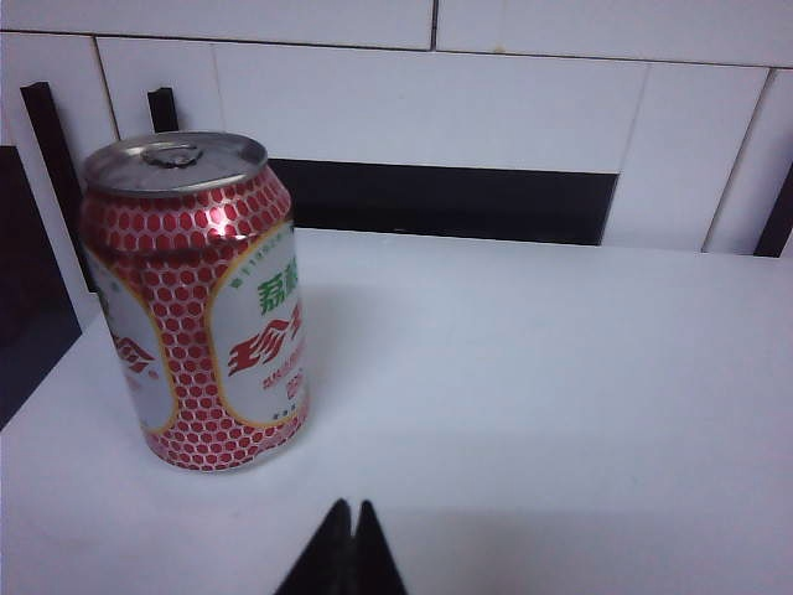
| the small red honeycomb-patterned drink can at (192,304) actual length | 4.7 in |
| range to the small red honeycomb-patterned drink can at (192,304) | 6.6 in |
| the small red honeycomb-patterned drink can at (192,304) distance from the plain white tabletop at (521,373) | 6.3 in |
